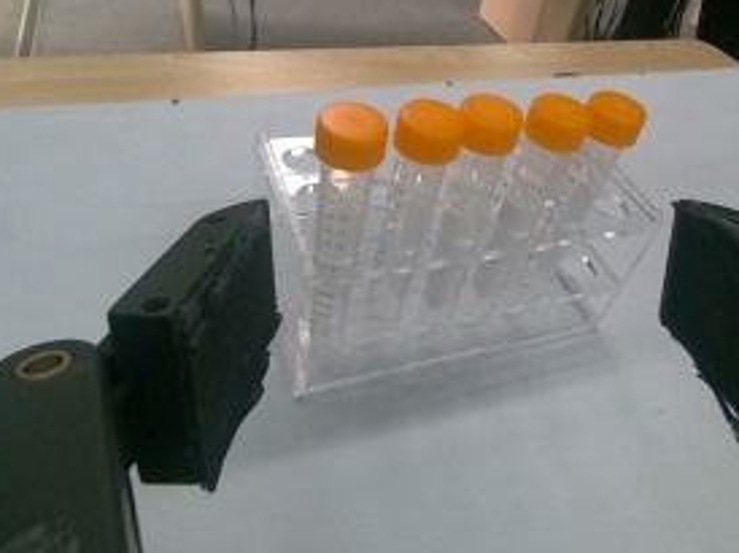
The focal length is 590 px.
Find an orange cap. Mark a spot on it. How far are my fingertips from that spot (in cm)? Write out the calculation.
Where the fingertips would meet: at (461, 239), depth ≈ 11.2 cm
Orange cap: at (351, 130), depth ≈ 16.6 cm
Forward = object depth - fingertip depth = 16.6 - 11.2 = 5.4 cm
Right of the fingertips ≈ -2.6 cm
Down from the fingertips ≈ -3.0 cm
Total distance = √(forward² + right² + down²) = √(5.4² + (-2.6)² + (-3.0)²) = 6.7 cm
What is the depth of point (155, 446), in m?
0.069
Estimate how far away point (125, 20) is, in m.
1.863
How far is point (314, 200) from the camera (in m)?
0.220
